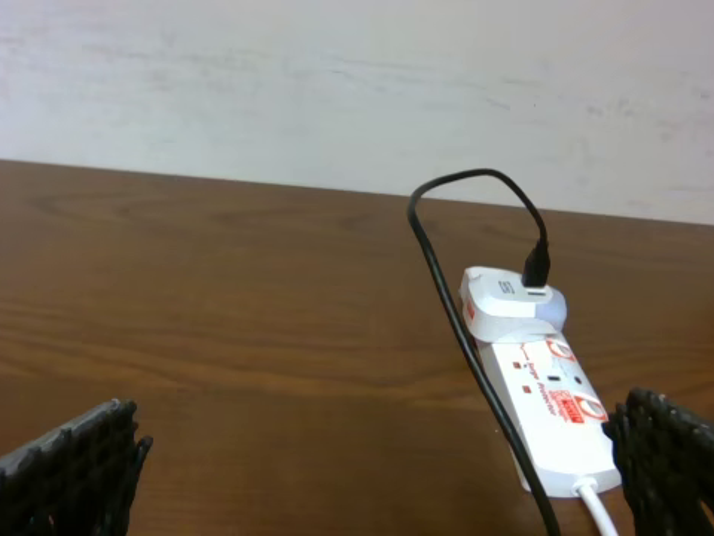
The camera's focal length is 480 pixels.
Question: Suppose a hand presses on the camera-view right side of the socket at (555, 395) and shoves it sideways; will the socket at (555, 395) go toward the gripper or away from the gripper?
Answer: toward the gripper

Question: If the gripper must move toward the white adapter at (509, 302), should it shift right or left in the camera image?
Answer: right

Question: Which border of the image, right or left, is farther from the white adapter at (509, 302)?
Answer: left

